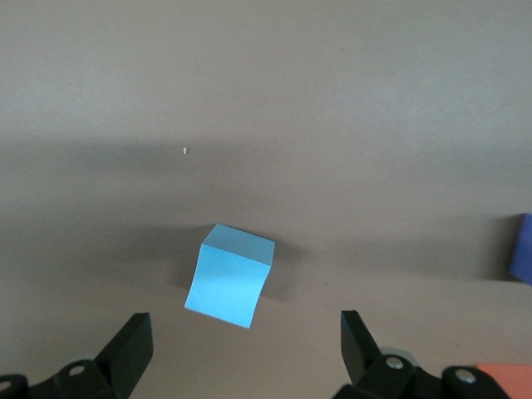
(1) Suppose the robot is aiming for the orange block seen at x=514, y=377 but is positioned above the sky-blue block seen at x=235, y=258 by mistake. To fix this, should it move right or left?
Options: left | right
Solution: right
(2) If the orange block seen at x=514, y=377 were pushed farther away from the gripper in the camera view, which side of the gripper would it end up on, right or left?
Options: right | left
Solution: right
